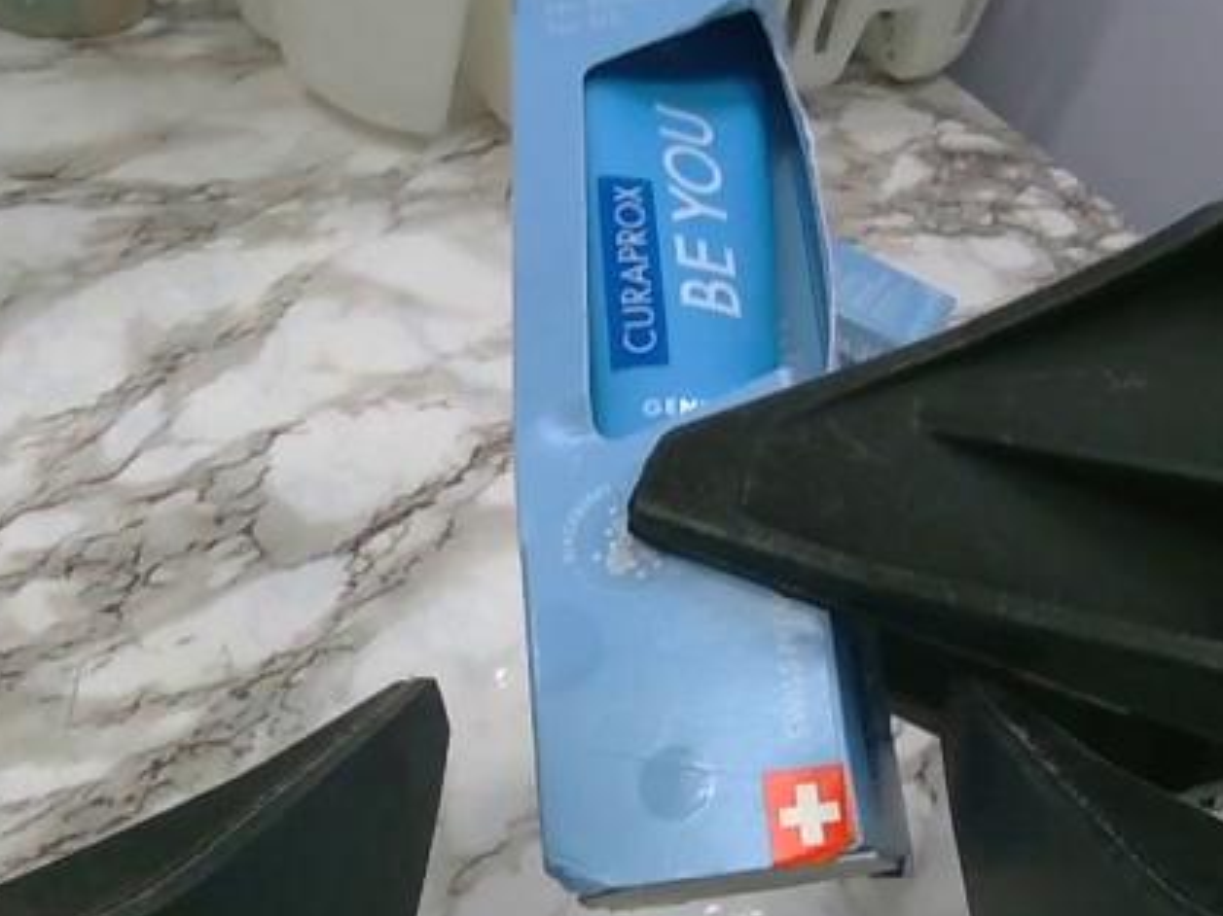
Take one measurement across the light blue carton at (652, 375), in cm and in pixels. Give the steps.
Actual size ≈ 4.5 cm
Edge pixels: (517, 393), (827, 353)
Size in pixels = √((827 - 517)² + (393 - 353)²) = 313 px
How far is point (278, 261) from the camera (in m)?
0.403
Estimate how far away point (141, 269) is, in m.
0.384
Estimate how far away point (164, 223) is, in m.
0.402
